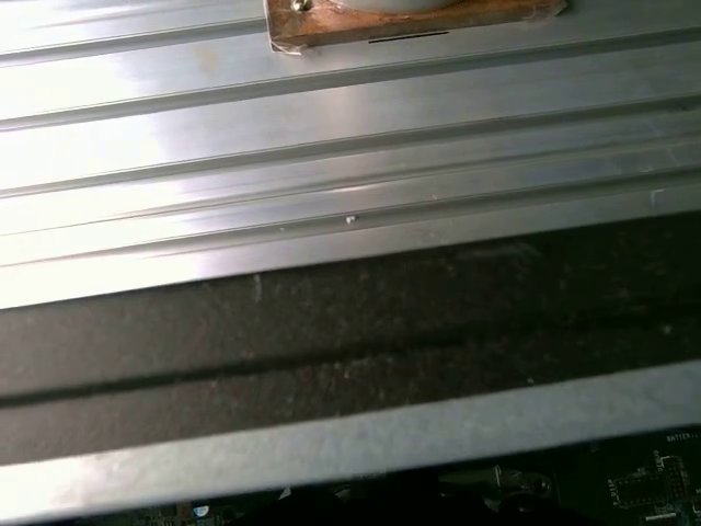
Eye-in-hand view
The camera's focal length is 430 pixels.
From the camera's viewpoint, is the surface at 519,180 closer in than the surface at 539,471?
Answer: No.
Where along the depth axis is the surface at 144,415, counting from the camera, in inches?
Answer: 1.5
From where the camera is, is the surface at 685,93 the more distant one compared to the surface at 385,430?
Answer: Yes.
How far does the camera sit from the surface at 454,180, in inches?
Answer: 8.8
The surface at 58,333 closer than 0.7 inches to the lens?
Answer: No.
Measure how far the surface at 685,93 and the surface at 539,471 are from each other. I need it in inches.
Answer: 8.3
